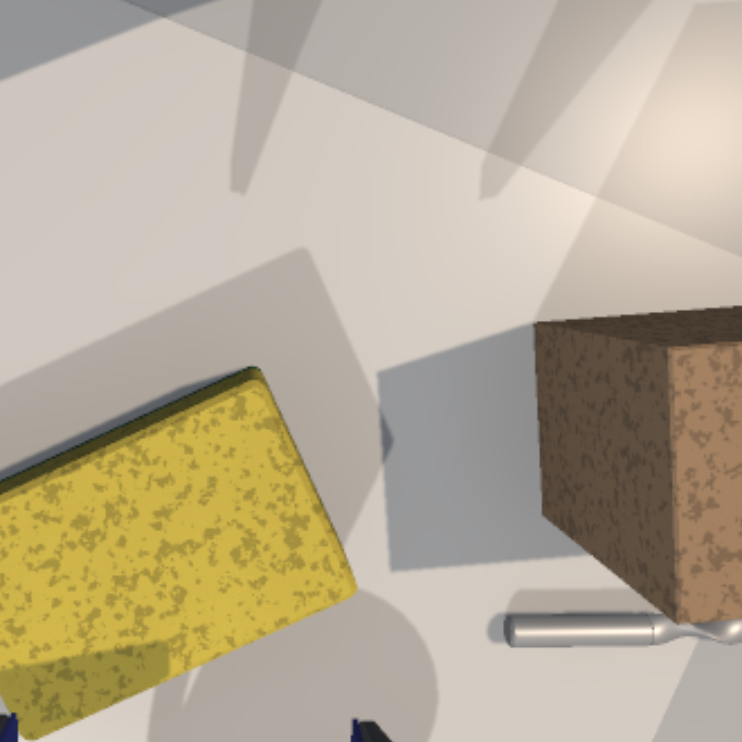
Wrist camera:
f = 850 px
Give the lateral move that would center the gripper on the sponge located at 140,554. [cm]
1.8 cm to the left
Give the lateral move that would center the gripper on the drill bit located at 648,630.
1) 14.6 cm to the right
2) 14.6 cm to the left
1
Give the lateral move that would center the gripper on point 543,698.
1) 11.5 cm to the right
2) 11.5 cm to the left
1
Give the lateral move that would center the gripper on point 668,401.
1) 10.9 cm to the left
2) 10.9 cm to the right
2
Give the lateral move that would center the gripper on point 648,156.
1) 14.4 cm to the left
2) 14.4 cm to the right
2
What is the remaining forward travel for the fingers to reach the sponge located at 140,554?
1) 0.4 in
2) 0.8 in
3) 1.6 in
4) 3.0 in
4
